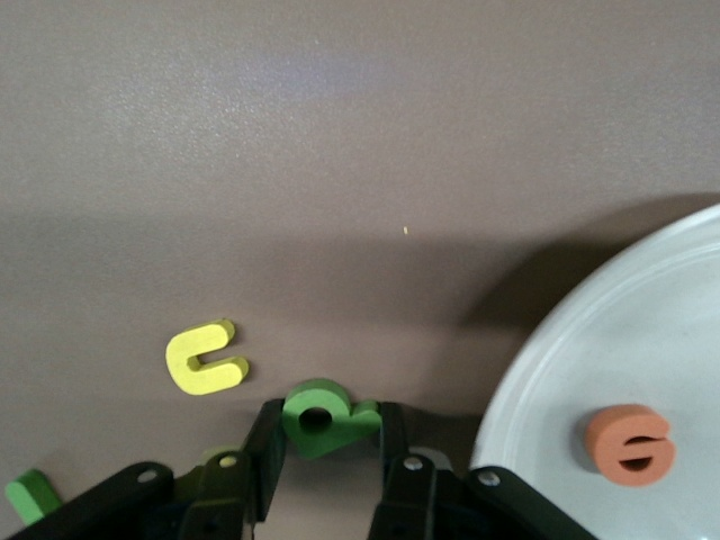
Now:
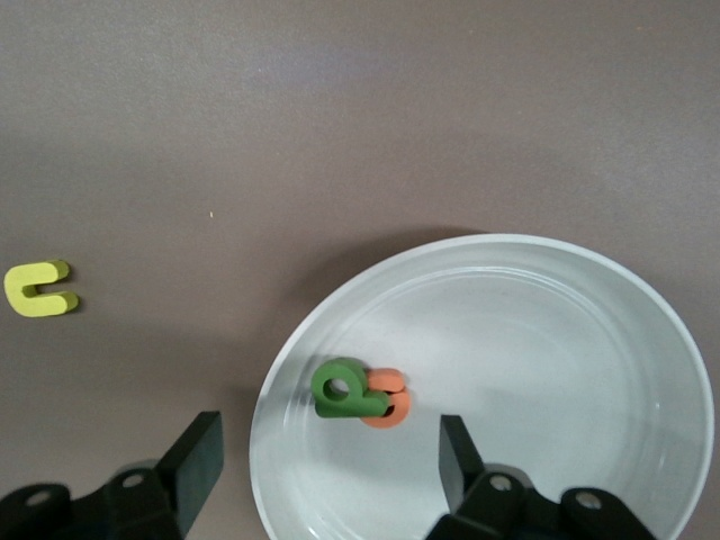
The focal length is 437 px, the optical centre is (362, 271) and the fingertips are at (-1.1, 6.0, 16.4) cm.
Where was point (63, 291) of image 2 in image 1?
[231, 357]
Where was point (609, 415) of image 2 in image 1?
out of view
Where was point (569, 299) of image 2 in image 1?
out of view
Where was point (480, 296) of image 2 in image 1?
out of view
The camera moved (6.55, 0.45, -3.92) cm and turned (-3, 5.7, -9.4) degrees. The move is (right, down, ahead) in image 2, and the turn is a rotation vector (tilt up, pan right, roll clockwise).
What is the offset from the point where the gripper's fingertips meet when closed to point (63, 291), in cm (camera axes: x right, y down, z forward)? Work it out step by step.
In image 1: (231, 357)
Lens distortion: small
Corrected for the turn = (231, 357) rotated by (3, -5.7, 9.4) degrees = (172, 310)
Disparity in x = 172 - 63 = 109 px
Pixels from centre = 172 - 362 = -190 px
Depth = (focal length · move right - pixels from centre · move ahead) / disparity = (437 · 6.55 - (-190) · (-3.92)) / 109 = (2862.35 - 744.8) / 109 = 2117.55 / 109 = 19.4 cm
Right of the camera ≈ -13.5 cm
Down from the camera ≈ 0.9 cm
From the fingertips = (right, down, depth) - fingertips = (-13.5, 0.9, 19.4) - (-1.1, 6.0, 16.4) = (-12.4, -5.1, 3.0) cm
Between the fingers? no
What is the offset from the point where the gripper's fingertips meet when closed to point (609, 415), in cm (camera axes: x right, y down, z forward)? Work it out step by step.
In image 1: out of view, so can't triangulate
Depth by eye ≈ 19.9 cm
Right of the camera ≈ 11.4 cm
Down from the camera ≈ 6.6 cm
From the fingertips = (right, down, depth) - fingertips = (11.4, 6.6, 19.9) - (-1.1, 6.0, 16.4) = (12.5, 0.6, 3.5) cm
Between the fingers? no
